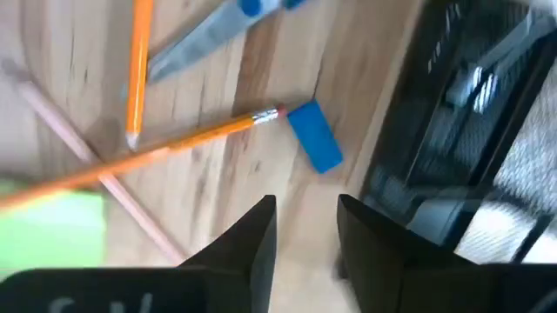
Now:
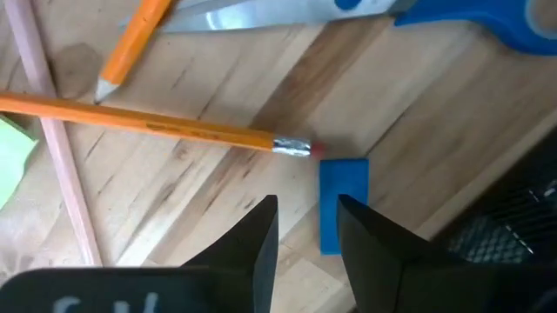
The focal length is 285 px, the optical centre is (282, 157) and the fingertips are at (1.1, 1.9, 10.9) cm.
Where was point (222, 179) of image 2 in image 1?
[232, 159]
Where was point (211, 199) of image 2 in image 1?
[231, 176]
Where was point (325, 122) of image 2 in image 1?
[277, 89]
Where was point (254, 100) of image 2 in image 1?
[226, 99]
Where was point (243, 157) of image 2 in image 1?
[238, 137]
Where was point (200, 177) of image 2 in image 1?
[217, 165]
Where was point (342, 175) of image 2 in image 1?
[305, 118]
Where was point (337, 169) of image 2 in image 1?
[300, 116]
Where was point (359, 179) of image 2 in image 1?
[317, 116]
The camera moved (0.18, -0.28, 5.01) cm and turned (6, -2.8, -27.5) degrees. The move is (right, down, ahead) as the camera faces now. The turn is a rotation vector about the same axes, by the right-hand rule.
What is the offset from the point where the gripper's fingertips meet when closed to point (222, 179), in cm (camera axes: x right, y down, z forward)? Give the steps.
Match in image 1: (232, 159)
Lens distortion: small
With the camera's turn undone = (232, 159) rotated by (-6, 2.8, 27.5) degrees = (243, 168)
Shift in x = 243 - 222 = 21 px
Pixels from centre = 243 - 282 = -39 px
Depth = (focal length * move right - pixels from centre * move ahead) / shift = (285 * 0.18 - (-39) * 5.01) / 21 = (51.3 - (-195.39)) / 21 = 246.69 / 21 = 11.7 cm
Right of the camera = (x - centre x) * depth / focal length = (222 - 282) * 11.7 / 285 = -2.5 cm
Down from the camera = (y - centre y) * depth / focal length = (179 - 157) * 11.7 / 285 = 0.9 cm
From the fingertips = (right, down, depth) - fingertips = (-2.5, 0.9, 11.7) - (1.1, 1.9, 10.9) = (-3.6, -1.0, 0.8) cm
If I closed now, would that point be between the fingertips? maybe
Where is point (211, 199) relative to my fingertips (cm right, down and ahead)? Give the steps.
Match in image 1: (231, 176)
Lens distortion: small
With the camera's turn undone = (231, 176) rotated by (-6, 2.8, 27.5) degrees = (234, 182)
Shift in x = 234 - 211 = 23 px
Pixels from centre = 234 - 282 = -48 px
Depth = (focal length * move right - pixels from centre * move ahead) / shift = (285 * 0.18 - (-48) * 5.01) / 23 = (51.3 - (-240.48)) / 23 = 291.78 / 23 = 12.7 cm
Right of the camera = (x - centre x) * depth / focal length = (211 - 282) * 12.7 / 285 = -3.2 cm
Down from the camera = (y - centre y) * depth / focal length = (199 - 157) * 12.7 / 285 = 1.9 cm
From the fingertips = (right, down, depth) - fingertips = (-3.2, 1.9, 12.7) - (1.1, 1.9, 10.9) = (-4.3, 0.0, 1.8) cm
If I closed now, would that point be between the fingertips? no
